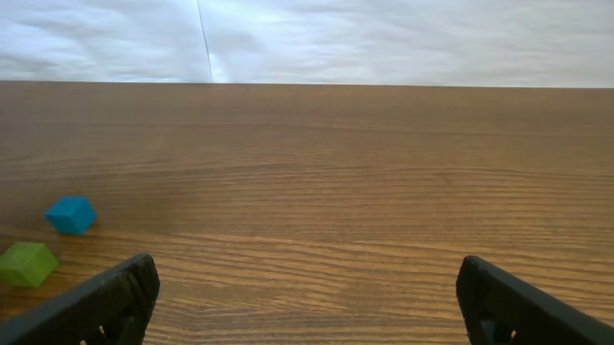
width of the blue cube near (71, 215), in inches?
1.6
